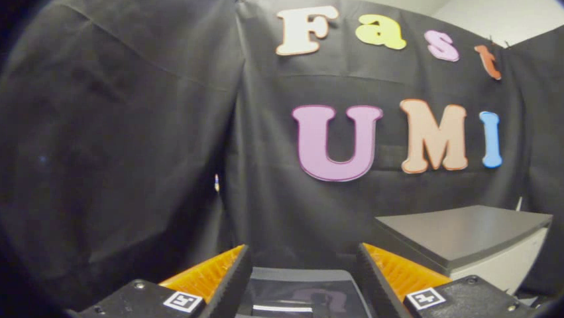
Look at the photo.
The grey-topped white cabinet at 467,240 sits nine inches from the camera.
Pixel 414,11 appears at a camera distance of thirty-two inches.
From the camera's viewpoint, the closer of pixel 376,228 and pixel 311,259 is pixel 376,228.
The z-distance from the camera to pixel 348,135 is twenty-nine inches.
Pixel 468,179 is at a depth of twenty-five inches.
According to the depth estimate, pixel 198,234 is twenty-two inches from the camera.
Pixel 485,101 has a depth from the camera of twenty-five inches.
